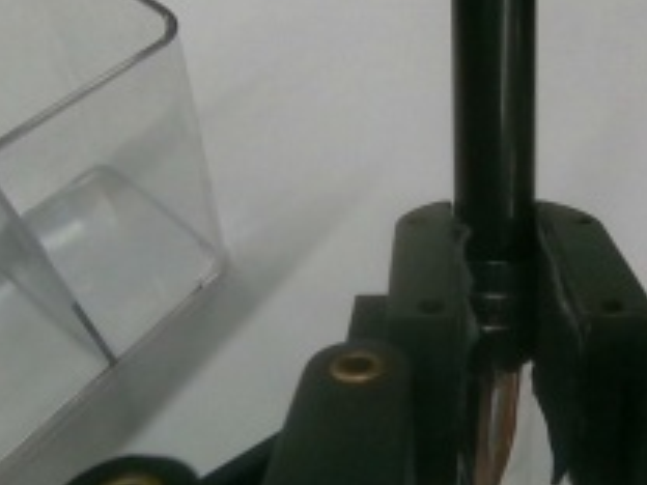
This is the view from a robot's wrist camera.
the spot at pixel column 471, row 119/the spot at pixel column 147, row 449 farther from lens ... the spot at pixel column 147, row 449
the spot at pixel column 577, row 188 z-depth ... 215 mm
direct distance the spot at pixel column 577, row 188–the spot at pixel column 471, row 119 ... 151 mm
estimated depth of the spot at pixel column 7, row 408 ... 160 mm
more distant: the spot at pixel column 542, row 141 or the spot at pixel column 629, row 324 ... the spot at pixel column 542, row 141
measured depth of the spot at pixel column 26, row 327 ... 148 mm
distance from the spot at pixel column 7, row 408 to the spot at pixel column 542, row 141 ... 174 mm
